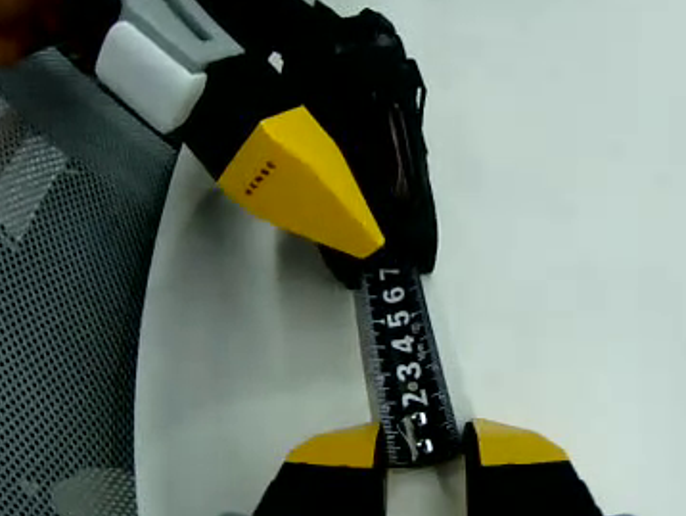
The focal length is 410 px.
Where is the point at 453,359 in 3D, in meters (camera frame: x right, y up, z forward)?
(0.038, -0.036, 0.136)

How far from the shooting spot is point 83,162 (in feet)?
0.665

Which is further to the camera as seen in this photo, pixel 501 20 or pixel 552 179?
pixel 501 20

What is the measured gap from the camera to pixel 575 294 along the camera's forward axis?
134 mm

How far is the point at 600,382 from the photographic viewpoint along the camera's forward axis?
11.4 cm

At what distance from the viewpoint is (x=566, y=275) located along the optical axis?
140 millimetres

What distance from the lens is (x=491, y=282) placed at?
0.147 m

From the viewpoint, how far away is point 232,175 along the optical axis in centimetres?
10.8

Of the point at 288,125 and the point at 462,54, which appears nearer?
the point at 288,125

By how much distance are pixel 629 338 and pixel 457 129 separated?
0.135 m

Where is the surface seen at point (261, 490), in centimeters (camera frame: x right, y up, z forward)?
(-3.3, -8.2, 12.7)

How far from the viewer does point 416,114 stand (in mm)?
122

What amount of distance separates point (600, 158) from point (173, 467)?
23.9 cm

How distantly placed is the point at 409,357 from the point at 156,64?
114 millimetres

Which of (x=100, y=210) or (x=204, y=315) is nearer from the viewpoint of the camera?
(x=204, y=315)

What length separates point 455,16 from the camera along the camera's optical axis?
0.277 metres

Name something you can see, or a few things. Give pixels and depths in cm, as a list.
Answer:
- blade (401, 355): 12.8 cm

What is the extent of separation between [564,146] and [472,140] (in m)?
0.048
